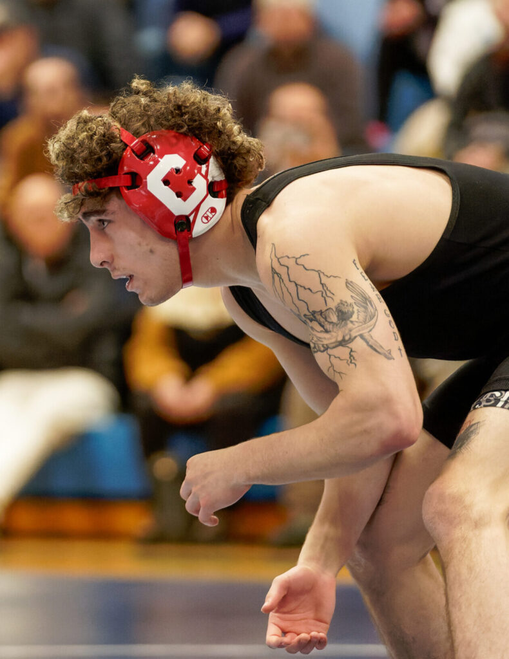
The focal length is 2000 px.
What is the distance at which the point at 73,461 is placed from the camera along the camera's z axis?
11.4 m

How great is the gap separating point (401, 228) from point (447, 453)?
36.9 inches

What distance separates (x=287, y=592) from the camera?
5297 millimetres

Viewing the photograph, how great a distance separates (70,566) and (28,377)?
6.64 ft

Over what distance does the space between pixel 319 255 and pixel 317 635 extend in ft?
4.34

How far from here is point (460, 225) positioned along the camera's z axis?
4750mm

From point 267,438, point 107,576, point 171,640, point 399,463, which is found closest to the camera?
point 267,438

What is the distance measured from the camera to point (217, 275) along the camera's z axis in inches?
202

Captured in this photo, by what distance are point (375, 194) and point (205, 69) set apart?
402 inches

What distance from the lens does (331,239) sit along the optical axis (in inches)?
169

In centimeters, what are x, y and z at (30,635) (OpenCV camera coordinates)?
(-79, 108, 707)

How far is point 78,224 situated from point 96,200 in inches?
278

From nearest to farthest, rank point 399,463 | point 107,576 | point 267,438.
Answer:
point 267,438
point 399,463
point 107,576

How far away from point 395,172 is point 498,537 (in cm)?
102

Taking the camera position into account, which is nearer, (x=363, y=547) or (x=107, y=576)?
(x=363, y=547)

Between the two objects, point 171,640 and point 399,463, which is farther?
point 171,640

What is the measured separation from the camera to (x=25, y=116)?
14.0 m

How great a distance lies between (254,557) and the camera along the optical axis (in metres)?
10.2

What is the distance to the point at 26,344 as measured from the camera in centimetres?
1174

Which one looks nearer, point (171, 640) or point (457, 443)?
point (457, 443)

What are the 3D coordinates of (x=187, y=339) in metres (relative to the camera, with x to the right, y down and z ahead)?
(-0.38, 0.06, 11.30)

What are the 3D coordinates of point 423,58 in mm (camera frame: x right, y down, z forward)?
(1159, -1860, 13687)

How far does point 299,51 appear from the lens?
43.5 ft
